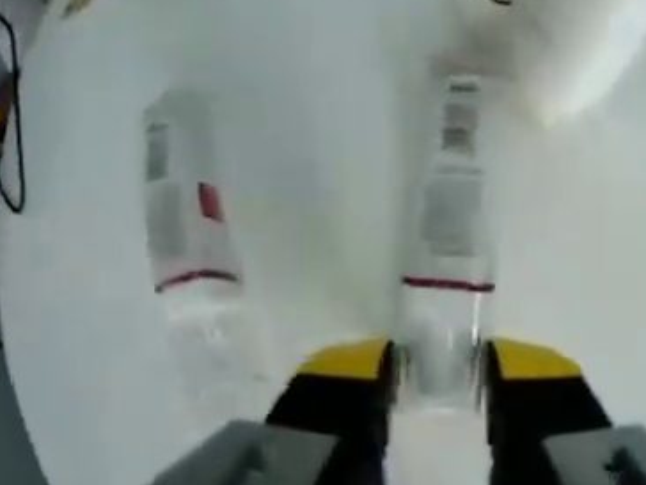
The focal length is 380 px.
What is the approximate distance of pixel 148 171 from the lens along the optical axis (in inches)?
5.48

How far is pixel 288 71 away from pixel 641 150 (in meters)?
0.17

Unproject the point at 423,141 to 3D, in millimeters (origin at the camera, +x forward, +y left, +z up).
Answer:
(138, -39, 40)

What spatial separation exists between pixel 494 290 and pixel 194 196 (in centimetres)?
11.5

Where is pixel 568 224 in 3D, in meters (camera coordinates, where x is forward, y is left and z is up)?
(0.117, -0.090, 0.004)

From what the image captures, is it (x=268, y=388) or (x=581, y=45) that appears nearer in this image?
(x=581, y=45)

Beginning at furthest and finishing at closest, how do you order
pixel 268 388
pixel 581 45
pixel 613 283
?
1. pixel 268 388
2. pixel 613 283
3. pixel 581 45

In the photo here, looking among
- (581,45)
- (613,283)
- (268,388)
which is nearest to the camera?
(581,45)

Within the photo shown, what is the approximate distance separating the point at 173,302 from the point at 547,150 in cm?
15.5

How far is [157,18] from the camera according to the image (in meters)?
0.21

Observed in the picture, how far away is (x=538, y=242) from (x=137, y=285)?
179 mm

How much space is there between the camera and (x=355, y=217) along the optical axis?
141mm

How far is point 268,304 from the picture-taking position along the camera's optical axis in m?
0.15

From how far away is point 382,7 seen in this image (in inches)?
6.14

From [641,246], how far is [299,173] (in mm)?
143

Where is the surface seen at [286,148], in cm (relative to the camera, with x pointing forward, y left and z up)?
(15.5, 1.6, 3.9)

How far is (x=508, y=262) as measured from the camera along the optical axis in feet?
0.40

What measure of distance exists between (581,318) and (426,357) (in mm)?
62

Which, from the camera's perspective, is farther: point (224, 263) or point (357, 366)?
point (224, 263)

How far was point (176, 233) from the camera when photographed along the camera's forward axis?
12.9cm

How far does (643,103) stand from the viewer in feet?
0.36

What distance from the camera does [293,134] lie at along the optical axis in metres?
0.15

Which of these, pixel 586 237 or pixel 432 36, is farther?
pixel 432 36
